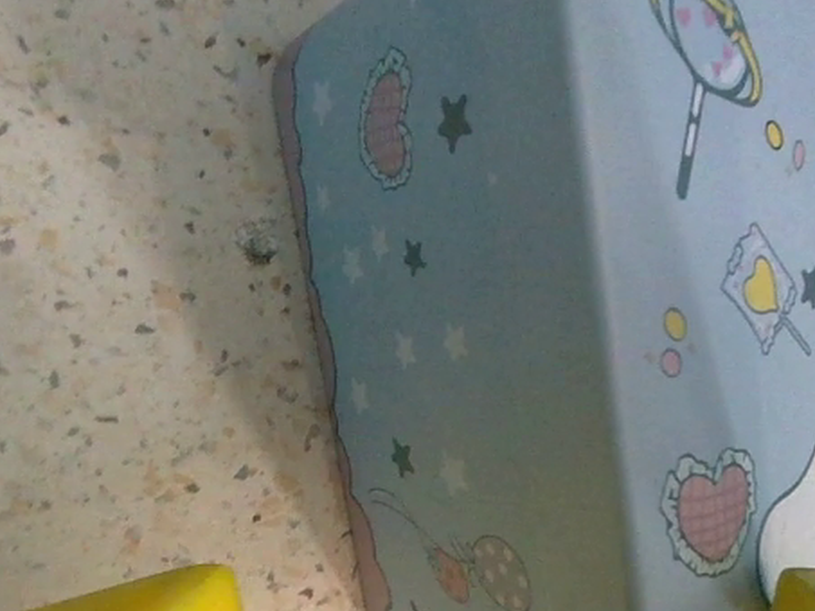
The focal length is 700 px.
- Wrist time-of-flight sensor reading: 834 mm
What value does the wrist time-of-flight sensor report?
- The wrist time-of-flight sensor reports 834 mm.
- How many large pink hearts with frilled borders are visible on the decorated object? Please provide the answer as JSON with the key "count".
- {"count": 2}
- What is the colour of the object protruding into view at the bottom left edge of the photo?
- Bright yellow
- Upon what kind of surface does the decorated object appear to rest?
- A pale, speckled, stone-like surface
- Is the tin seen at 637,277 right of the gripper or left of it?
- Right
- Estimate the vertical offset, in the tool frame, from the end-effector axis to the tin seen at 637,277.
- 45 millimeters up
